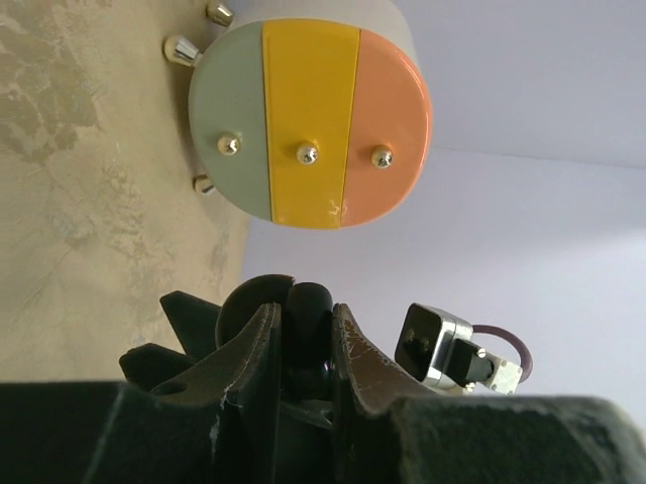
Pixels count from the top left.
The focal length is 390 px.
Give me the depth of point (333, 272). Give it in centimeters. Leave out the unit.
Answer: 75.9
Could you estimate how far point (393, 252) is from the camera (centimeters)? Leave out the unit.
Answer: 76.9
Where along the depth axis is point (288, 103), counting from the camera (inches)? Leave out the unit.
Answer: 14.0
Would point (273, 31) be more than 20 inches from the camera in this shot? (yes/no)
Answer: No.
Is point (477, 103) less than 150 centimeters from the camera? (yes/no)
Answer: Yes.
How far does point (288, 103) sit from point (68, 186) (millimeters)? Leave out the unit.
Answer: 192
